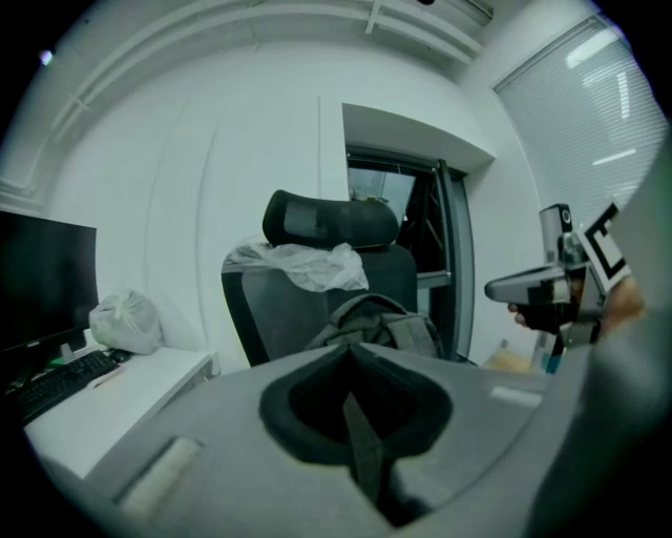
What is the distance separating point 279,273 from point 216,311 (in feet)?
1.477

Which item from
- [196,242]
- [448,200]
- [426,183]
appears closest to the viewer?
[196,242]

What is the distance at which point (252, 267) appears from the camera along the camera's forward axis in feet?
1.076

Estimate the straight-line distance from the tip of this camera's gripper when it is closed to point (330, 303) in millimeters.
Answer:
252

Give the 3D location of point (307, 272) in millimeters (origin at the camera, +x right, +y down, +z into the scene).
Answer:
(-74, 12, 351)

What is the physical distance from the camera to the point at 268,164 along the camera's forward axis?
563 mm

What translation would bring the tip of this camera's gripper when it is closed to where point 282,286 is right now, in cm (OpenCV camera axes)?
(-13.3, -1.2, 22.6)

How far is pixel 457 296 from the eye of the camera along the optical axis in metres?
1.015

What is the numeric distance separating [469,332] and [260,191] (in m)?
1.995

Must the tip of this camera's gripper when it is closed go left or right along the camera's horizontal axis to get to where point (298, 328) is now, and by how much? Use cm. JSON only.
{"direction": "left", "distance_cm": 10.0}

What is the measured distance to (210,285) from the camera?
0.534 metres

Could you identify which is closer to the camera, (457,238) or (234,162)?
(234,162)

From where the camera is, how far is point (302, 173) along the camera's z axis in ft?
1.919

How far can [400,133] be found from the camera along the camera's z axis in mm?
810

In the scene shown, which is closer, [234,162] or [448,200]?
[234,162]

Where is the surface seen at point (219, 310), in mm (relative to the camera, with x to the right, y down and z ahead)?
(-485, 174, 540)

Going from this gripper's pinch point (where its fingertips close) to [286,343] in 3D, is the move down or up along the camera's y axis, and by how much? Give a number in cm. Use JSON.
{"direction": "down", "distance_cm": 11.6}

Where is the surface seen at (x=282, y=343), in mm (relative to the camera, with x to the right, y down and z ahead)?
(-127, 169, 323)

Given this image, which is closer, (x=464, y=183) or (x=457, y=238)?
(x=457, y=238)

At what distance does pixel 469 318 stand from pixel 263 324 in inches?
68.78

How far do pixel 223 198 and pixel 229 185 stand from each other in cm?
6.0

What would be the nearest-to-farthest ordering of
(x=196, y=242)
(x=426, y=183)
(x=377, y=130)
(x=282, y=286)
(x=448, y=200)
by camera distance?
(x=282, y=286)
(x=196, y=242)
(x=377, y=130)
(x=448, y=200)
(x=426, y=183)

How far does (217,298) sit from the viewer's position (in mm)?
539

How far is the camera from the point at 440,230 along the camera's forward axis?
1.093 m

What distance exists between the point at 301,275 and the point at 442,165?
1.392 metres

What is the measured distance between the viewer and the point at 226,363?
54.1 cm

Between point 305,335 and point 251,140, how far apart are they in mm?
827
